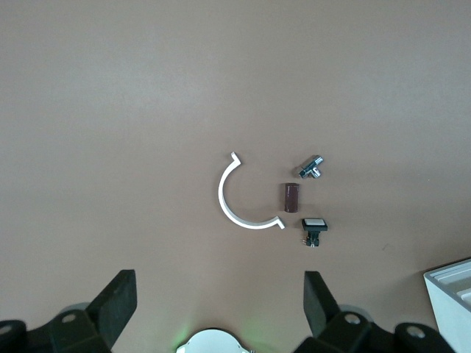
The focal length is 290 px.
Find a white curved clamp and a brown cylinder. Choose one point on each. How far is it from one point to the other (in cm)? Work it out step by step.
White curved clamp: pixel (275, 220), depth ≈ 62.8 cm
Brown cylinder: pixel (291, 187), depth ≈ 60.9 cm
Difference in the image plane ≈ 8.0 cm
Depth difference = 62.8 − 60.9 = 1.9 cm
Distance = √(difference in the image plane² + depth difference²) = √(8.0² + 1.9²) = 8.2 cm
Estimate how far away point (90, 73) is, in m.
0.596
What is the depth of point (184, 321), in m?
0.707
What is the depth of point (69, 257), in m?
0.682
